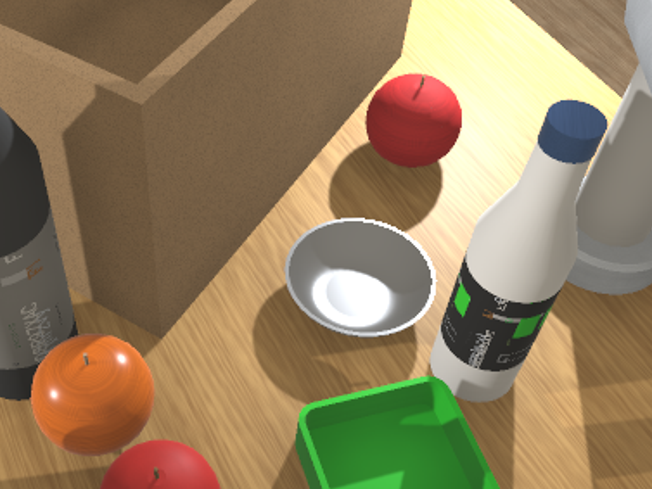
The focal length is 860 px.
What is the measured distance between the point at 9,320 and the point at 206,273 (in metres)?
0.172

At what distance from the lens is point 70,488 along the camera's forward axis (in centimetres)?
53.3

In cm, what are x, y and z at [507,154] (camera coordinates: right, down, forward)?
(15.7, -7.8, 77.8)

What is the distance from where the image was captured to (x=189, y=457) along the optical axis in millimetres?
491

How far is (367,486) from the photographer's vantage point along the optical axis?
55.4cm

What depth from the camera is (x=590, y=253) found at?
66.3 centimetres

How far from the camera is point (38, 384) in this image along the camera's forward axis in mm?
512

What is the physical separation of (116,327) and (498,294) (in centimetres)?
27.4

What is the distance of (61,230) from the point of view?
1.912 feet

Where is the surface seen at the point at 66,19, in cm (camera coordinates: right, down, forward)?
(-25.3, -21.8, 81.9)

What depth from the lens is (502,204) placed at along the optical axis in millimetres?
504

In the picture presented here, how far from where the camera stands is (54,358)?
1.697 ft

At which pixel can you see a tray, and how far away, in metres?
[395, 470], 0.564 metres
